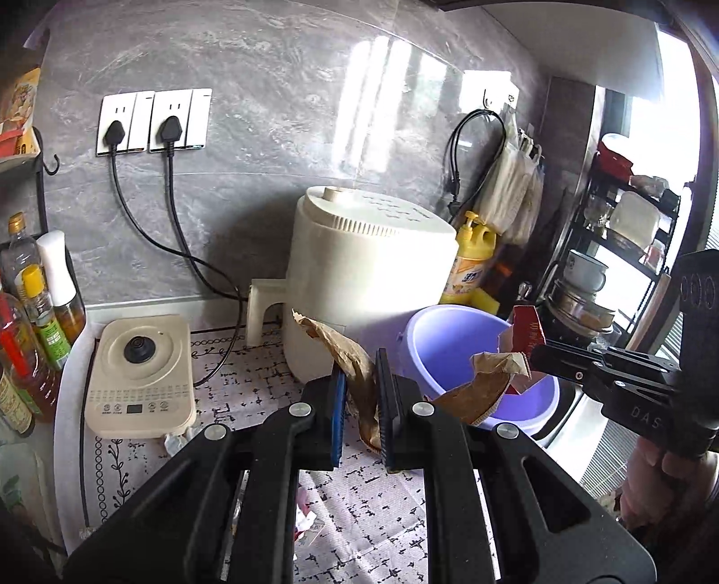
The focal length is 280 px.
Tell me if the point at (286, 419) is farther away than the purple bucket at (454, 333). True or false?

False

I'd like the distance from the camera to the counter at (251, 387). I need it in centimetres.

Depth: 36.0 cm.

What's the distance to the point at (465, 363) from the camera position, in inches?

14.5 in.

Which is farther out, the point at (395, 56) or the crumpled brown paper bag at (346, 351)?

The point at (395, 56), by depth.

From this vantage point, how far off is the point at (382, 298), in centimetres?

Close to 30.5 cm.

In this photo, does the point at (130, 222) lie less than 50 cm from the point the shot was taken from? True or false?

True

